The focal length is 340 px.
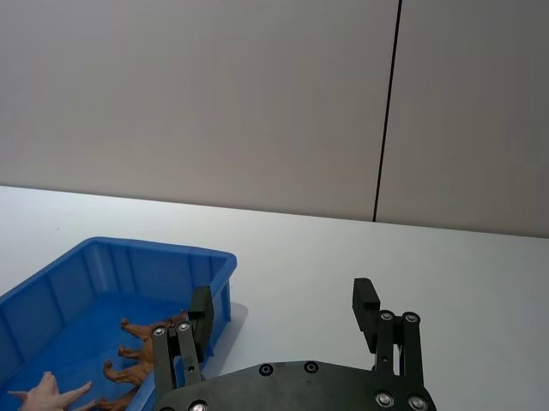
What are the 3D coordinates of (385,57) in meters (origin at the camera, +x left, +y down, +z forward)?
(-0.156, -0.207, 0.468)

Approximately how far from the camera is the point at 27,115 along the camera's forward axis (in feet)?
2.106

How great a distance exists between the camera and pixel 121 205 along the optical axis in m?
0.628

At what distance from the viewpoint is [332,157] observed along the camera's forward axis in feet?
1.783

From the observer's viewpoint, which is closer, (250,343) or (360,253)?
(250,343)

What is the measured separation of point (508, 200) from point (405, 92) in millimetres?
223

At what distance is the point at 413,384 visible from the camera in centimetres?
10.6

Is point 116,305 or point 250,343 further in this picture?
point 116,305

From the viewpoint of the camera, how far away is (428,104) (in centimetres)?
47.6

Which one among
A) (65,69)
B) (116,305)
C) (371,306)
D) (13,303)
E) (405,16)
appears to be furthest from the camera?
(65,69)

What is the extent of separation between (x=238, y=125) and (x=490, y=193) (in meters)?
0.404

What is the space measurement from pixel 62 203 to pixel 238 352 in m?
0.501

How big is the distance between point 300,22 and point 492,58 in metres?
0.259

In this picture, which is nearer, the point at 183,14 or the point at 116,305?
the point at 116,305

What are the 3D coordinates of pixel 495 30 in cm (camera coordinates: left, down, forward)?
(-27.8, -22.1, 42.0)

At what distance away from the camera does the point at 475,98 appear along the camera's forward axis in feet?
1.499

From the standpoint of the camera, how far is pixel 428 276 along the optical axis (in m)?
0.430

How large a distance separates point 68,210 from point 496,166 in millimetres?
707

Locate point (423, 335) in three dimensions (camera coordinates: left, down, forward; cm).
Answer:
(-15.3, 13.3, 34.3)

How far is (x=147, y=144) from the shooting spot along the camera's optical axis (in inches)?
24.05

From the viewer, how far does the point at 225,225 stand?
1.829 feet

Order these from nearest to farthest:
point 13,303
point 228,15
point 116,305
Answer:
point 13,303 → point 116,305 → point 228,15

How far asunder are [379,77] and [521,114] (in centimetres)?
19.4
